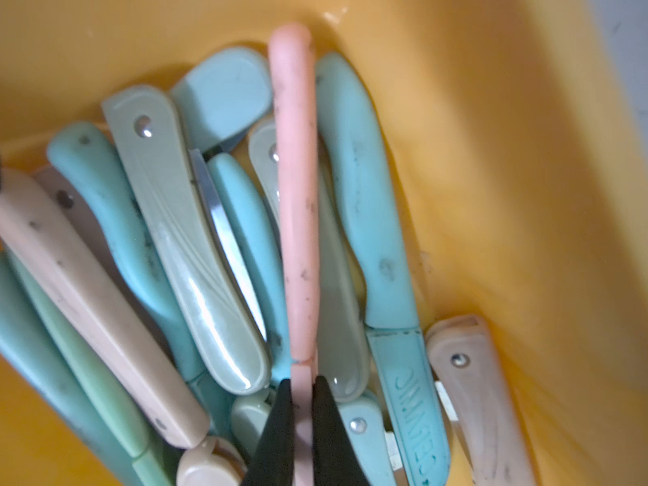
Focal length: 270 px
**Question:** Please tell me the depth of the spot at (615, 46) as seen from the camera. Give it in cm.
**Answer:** I'd say 9.0 centimeters.

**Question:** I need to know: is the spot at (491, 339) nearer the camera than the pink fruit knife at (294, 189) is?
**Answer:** no

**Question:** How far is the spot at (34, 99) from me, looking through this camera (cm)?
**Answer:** Maybe 7.0 centimeters.

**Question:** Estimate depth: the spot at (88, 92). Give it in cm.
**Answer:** The spot at (88, 92) sits about 7.4 centimeters away.

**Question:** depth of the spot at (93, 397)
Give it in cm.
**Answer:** It's about 8.3 centimeters away.

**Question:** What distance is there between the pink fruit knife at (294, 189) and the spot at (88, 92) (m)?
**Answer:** It's about 0.069 meters.

